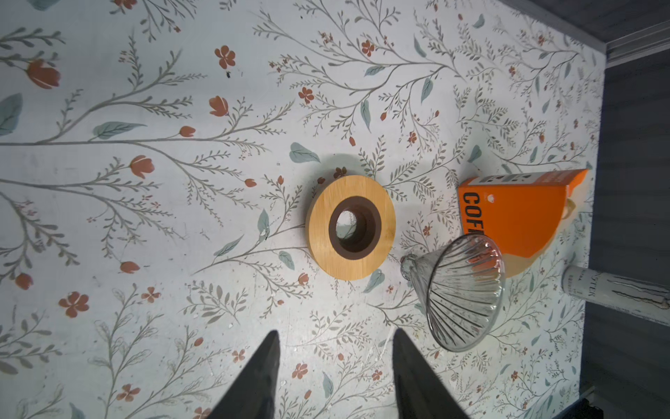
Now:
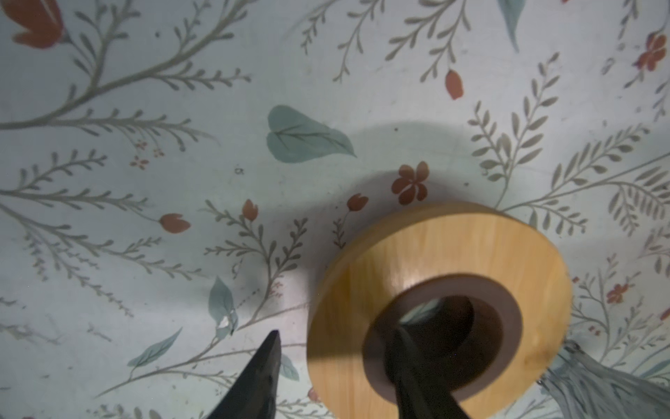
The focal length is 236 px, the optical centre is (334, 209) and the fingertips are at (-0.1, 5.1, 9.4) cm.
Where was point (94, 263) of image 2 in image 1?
[213, 198]
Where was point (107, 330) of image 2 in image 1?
[209, 233]
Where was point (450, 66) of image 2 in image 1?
[350, 135]
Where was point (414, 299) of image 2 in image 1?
[343, 205]
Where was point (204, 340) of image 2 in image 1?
[253, 242]
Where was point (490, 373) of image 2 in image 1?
[373, 242]
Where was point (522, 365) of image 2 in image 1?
[384, 238]
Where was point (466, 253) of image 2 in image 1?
[358, 188]
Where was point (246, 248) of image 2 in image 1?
[277, 196]
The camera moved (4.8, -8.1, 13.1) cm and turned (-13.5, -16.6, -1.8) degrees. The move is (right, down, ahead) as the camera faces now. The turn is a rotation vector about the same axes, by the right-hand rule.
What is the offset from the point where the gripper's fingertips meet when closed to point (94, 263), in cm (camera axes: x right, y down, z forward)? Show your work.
Match in image 1: (213, 198)
Lens distortion: small
Corrected for the turn = (213, 198) rotated by (13.5, 16.6, 1.8) degrees = (289, 142)
Disparity in x = 289 - 94 = 195 px
Pixels from centre = 289 - 334 = -45 px
Depth = (focal length * move right - pixels from centre * move ahead) / disparity = (236 * 4.8 - (-45) * 13.1) / 195 = (1132.8 - (-589.5)) / 195 = 1722.3 / 195 = 8.8 cm
Right of the camera ~ -9.1 cm
Down from the camera ~ 1.9 cm
From the fingertips = (right, down, depth) - fingertips = (-9.1, 1.9, 8.8) - (-0.1, 5.1, 9.4) = (-9.0, -3.2, -0.6) cm
Between the fingers? no
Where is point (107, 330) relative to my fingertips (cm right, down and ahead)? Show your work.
Match in image 1: (209, 233)
Lens distortion: small
Corrected for the turn = (209, 233) rotated by (13.5, 16.6, 1.8) degrees = (287, 175)
Disparity in x = 287 - 107 = 180 px
Pixels from centre = 287 - 334 = -47 px
Depth = (focal length * move right - pixels from centre * move ahead) / disparity = (236 * 4.8 - (-47) * 13.1) / 180 = (1132.8 - (-615.7)) / 180 = 1748.5 / 180 = 9.7 cm
Right of the camera ~ -9.4 cm
Down from the camera ~ 4.7 cm
From the fingertips = (right, down, depth) - fingertips = (-9.4, 4.7, 9.7) - (-0.1, 5.1, 9.4) = (-9.3, -0.4, 0.3) cm
Between the fingers? no
